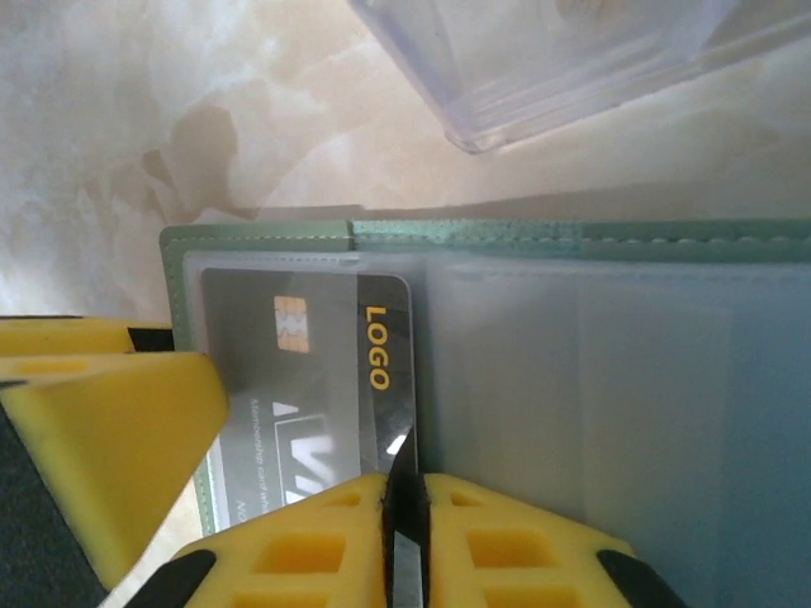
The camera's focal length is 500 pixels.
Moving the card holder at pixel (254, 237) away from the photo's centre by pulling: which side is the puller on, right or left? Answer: left
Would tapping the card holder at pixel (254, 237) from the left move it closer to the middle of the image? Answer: yes
